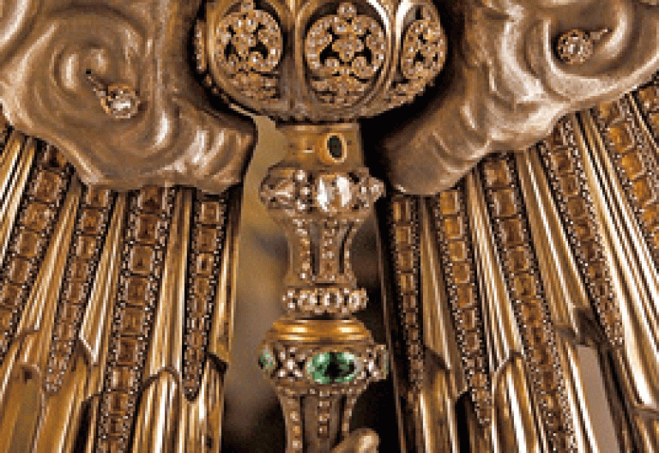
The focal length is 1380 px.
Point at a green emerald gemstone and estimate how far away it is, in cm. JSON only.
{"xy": [332, 367], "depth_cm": 33.2}
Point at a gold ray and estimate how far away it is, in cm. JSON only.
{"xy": [502, 338], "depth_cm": 36.7}
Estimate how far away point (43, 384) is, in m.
0.350
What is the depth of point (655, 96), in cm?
35.8
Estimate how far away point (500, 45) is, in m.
0.336
